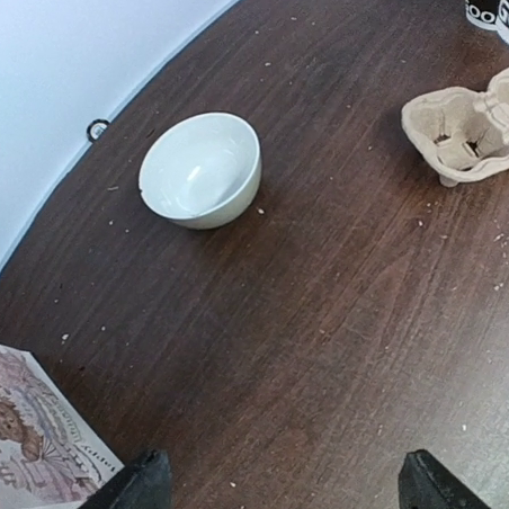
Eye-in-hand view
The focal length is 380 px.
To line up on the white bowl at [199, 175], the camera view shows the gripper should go up.
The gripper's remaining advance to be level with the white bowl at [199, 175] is 314 millimeters.
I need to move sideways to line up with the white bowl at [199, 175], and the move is 87 millimeters left.
